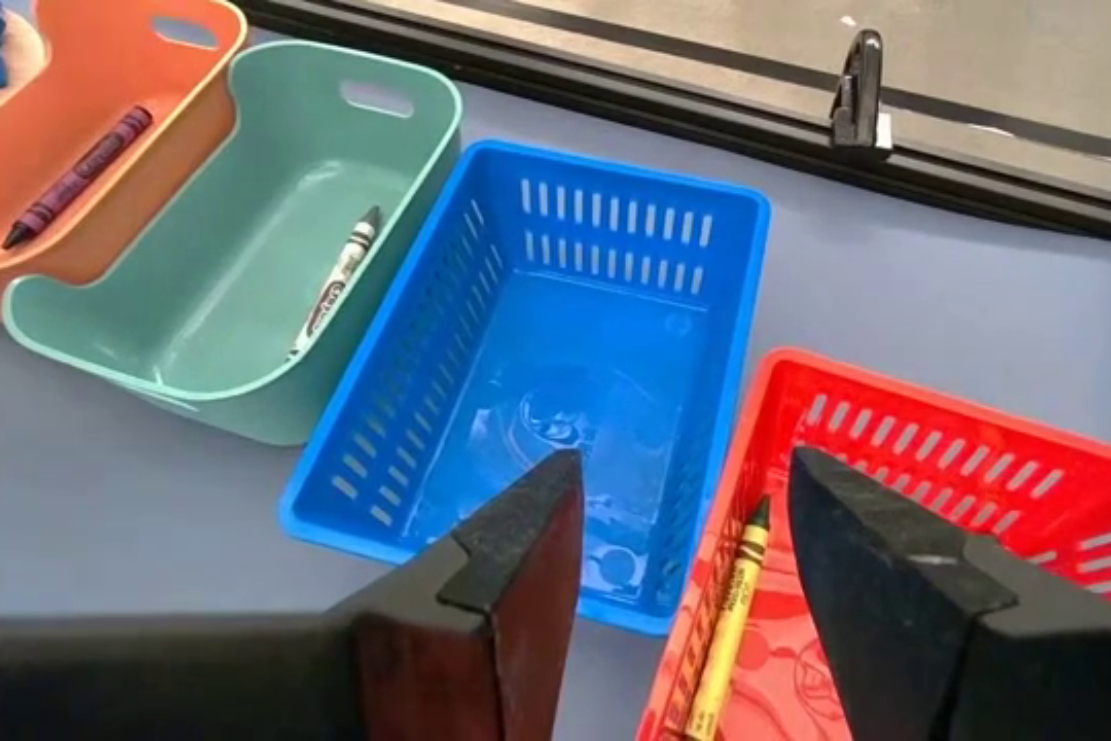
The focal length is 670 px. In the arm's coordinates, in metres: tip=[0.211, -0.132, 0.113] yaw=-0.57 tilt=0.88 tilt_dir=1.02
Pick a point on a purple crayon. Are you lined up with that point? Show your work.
Purple crayon: at (73, 178)
Spot straight below the gripper: (680, 578)
Error right in the image ≈ -0.258 m
Error up in the image ≈ 0.180 m
Image right, in the arm's axes = (cos(yaw), sin(yaw)) = (cos(-0.57), sin(-0.57)) = (0.842, -0.540)
Image up, in the arm's axes = (-sin(yaw), cos(yaw)) = (0.540, 0.842)
Move = error right * image right + error up * image up = -0.258 * (0.842, -0.540) + 0.180 * (0.540, 0.842) = (-0.120, 0.291) m
New position = tip + move = (0.211, -0.132) + (-0.120, 0.291) = (0.091, 0.159) m
Length of the move = sqrt((-0.120)^2 + 0.291^2) = 0.315 m
Lined up (within 0.02 m)? 0.315 >= 0.02, so no
